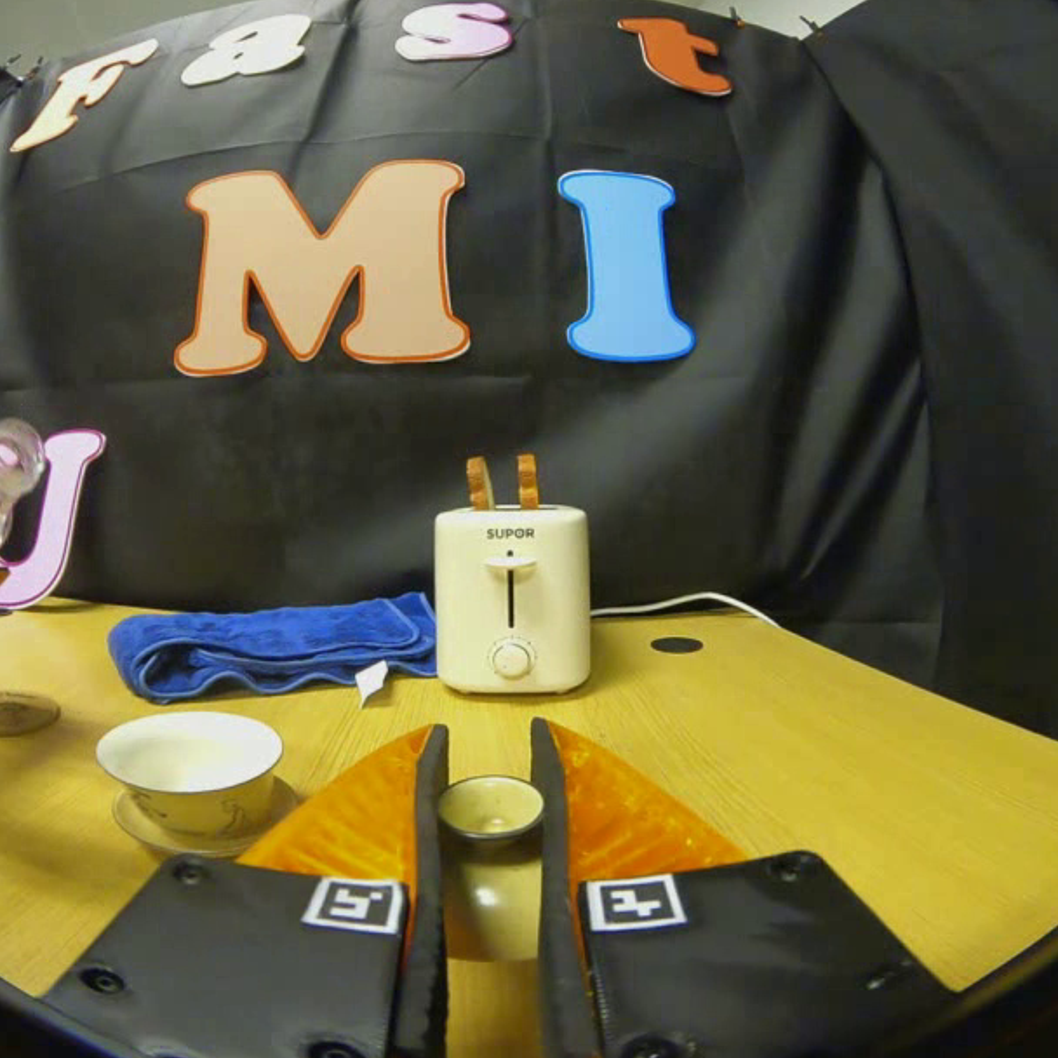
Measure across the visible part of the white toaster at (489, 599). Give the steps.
Physical size ≈ 14.2 cm
Edges: (434, 599), (589, 599)
Size in pixels = 589 - 434 = 155 px
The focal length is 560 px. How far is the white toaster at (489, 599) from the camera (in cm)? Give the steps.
Depth = focal length * physical size / size in pixels = 560 * 14.2 / 155 = 51.3 cm
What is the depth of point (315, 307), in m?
0.712
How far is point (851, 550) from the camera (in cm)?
75.4
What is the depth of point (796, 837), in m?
0.212
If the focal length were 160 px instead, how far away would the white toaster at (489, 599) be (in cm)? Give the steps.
Depth = focal length * physical size / size in pixels = 160 * 14.2 / 155 = 14.7 cm
